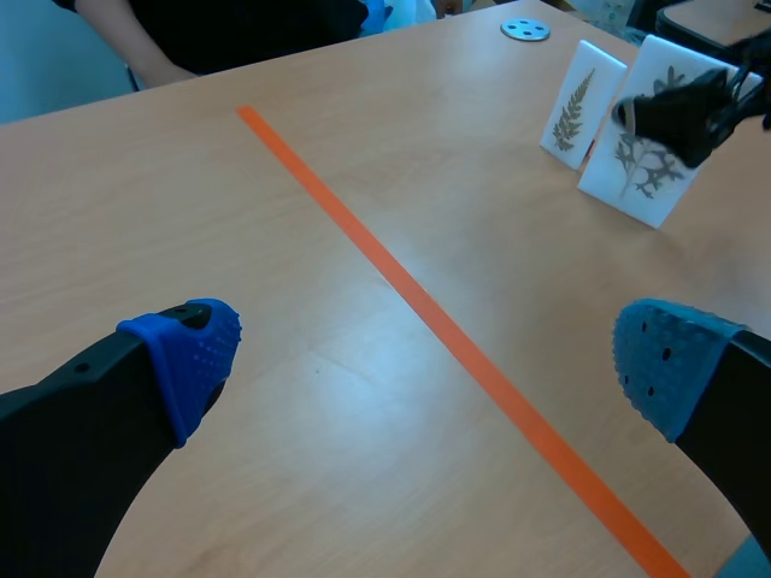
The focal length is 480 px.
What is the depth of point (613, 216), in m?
0.467
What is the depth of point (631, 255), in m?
0.432
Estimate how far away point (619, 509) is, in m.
0.290
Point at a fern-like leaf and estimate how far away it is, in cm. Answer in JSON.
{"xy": [577, 96], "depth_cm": 47.6}
